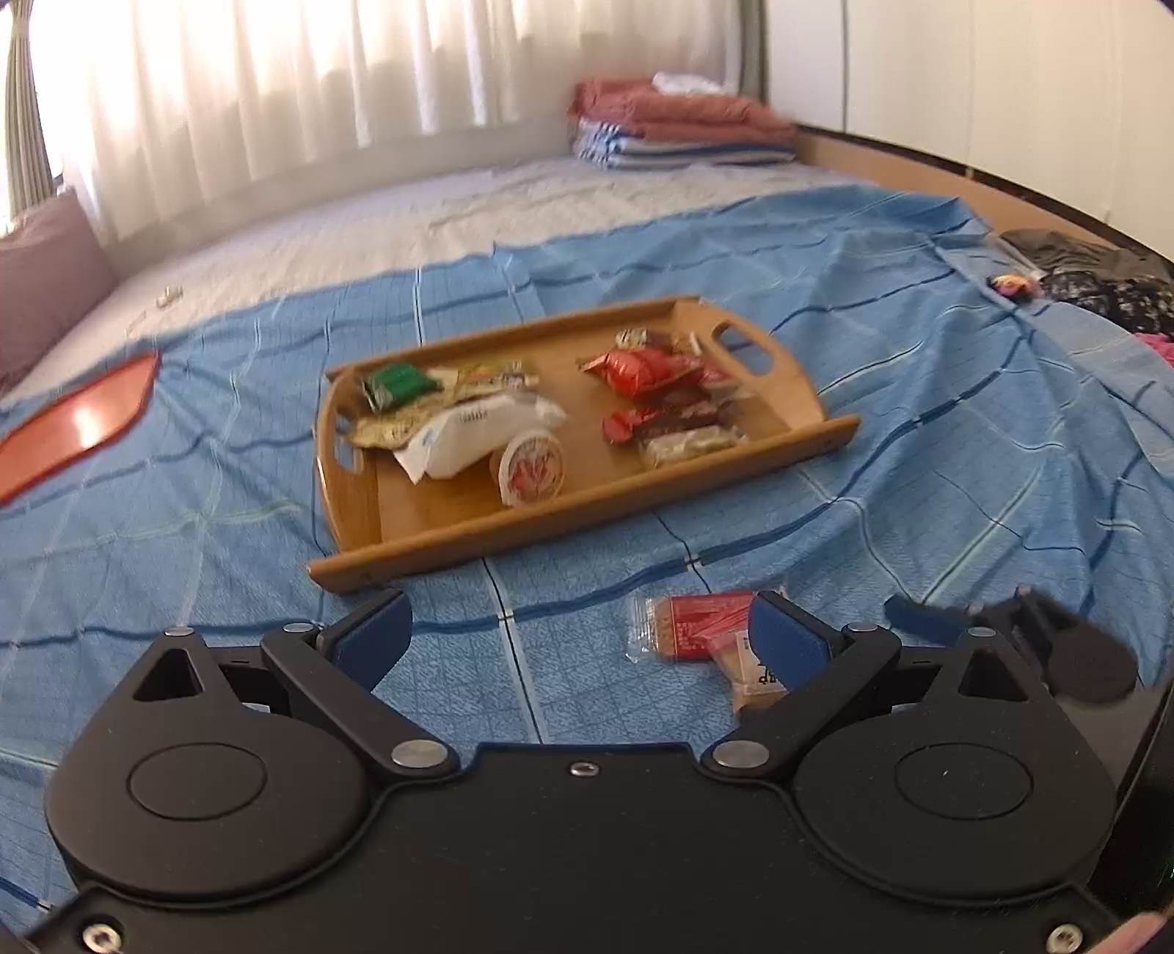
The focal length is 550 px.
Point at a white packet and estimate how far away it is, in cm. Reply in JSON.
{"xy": [467, 432], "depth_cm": 32.4}
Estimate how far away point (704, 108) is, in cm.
117.2
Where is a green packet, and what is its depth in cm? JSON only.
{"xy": [397, 382], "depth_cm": 42.0}
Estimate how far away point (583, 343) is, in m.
0.49
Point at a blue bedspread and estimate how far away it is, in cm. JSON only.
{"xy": [1000, 461], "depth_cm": 34.0}
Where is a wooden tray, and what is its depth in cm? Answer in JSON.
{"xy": [425, 514], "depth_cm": 33.4}
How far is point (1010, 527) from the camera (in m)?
0.29
